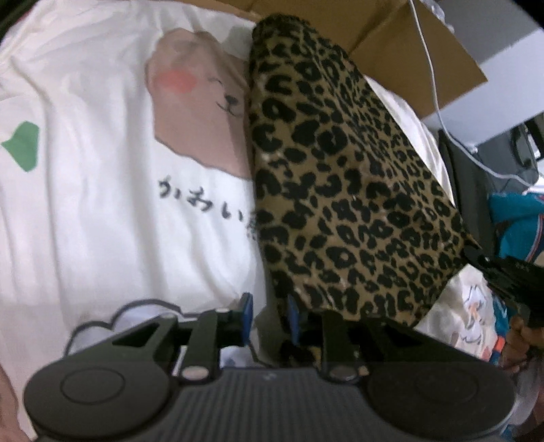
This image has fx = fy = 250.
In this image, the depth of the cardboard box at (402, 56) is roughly 0.328m.
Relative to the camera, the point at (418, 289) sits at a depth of 0.223m.
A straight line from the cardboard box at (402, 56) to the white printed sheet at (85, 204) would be 0.509m long.
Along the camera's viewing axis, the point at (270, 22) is 0.192m out.
